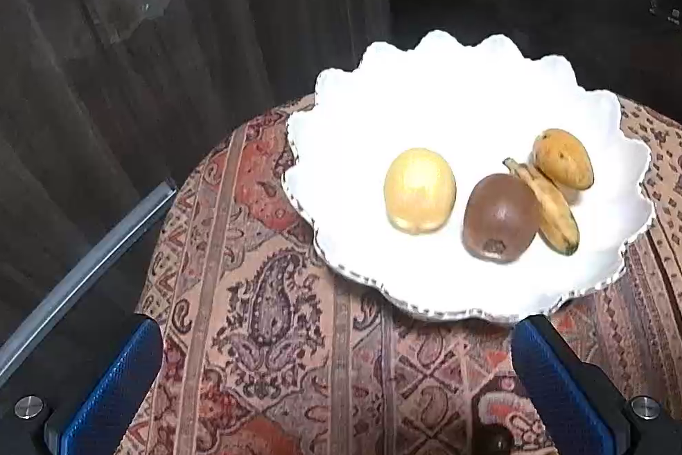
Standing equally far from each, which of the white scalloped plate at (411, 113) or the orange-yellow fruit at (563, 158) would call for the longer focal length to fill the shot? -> The orange-yellow fruit
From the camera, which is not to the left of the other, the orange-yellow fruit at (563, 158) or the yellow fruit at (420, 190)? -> The orange-yellow fruit
